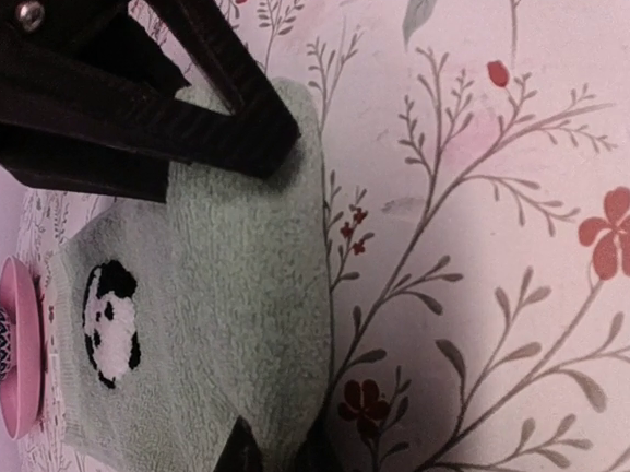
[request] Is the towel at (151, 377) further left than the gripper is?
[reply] yes
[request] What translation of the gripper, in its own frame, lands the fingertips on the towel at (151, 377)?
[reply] left 52 mm, down 23 mm, forward 39 mm
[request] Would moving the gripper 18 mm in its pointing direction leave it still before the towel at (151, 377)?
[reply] yes
